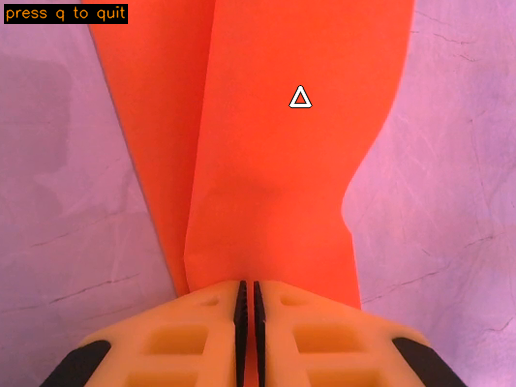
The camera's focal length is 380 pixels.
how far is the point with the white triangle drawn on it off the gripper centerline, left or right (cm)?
1.3 cm right

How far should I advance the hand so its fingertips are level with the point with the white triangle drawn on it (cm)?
2.5 cm

